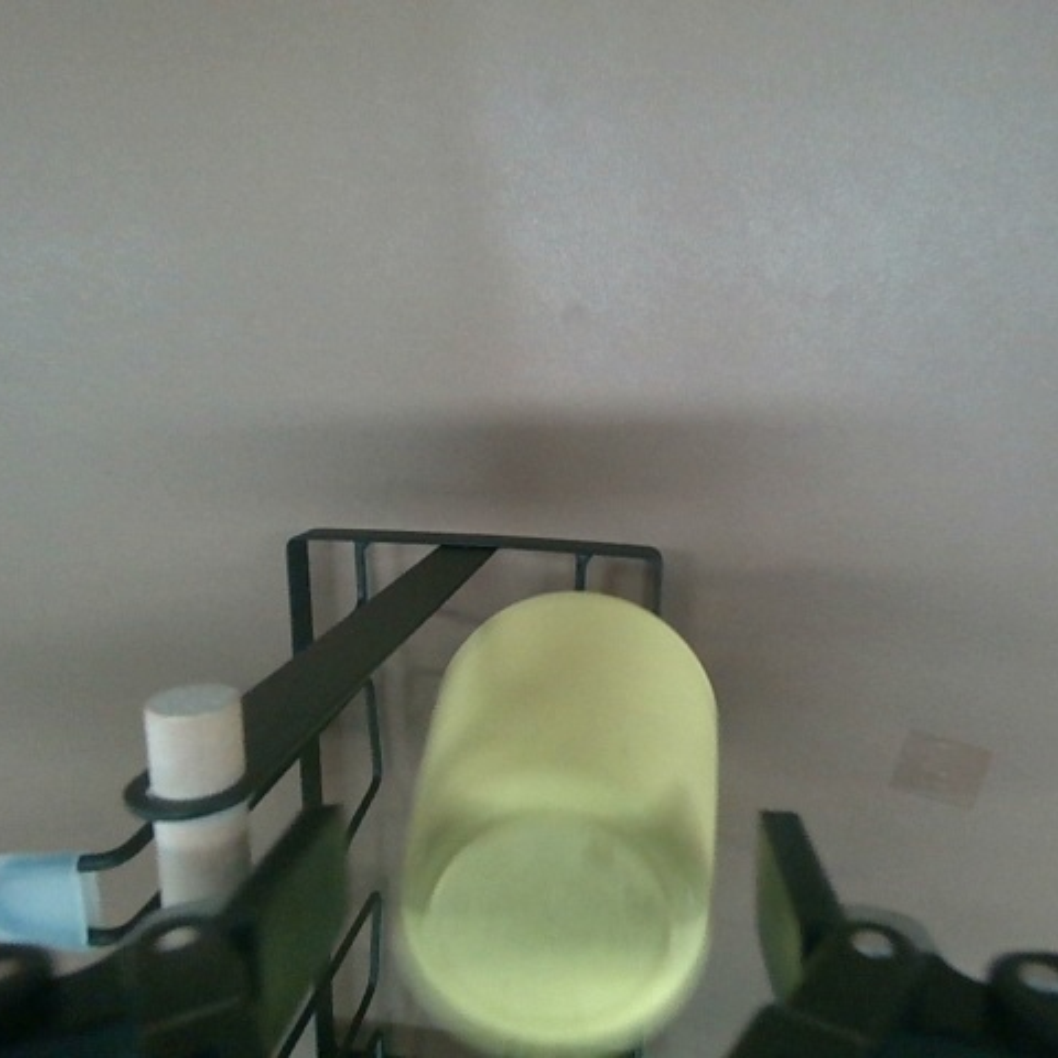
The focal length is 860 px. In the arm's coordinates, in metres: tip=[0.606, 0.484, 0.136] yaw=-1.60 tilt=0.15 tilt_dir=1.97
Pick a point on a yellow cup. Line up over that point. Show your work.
Yellow cup: pixel (560, 838)
Spot straight below the gripper: (557, 842)
Gap right in the image ≈ 0.002 m
Gap up in the image ≈ 0.004 m
Image right, in the arm's axes = (cos(yaw), sin(yaw)) = (cos(-1.60), sin(-1.60)) = (-0.029, -1.000)
Image up, in the arm's axes = (-sin(yaw), cos(yaw)) = (1.000, -0.029)
Move = gap right · image right + gap up · image up = 0.002 · (-0.029, -1.000) + 0.004 · (1.000, -0.029) = (0.004, -0.002) m
Target = tip + move = (0.606, 0.484) + (0.004, -0.002) = (0.610, 0.482) m
Length of the move = √(0.004² + (-0.002)²) = 0.004 m
Lined up to begin with (within 0.02 m)? 0.004 < 0.02, so yes
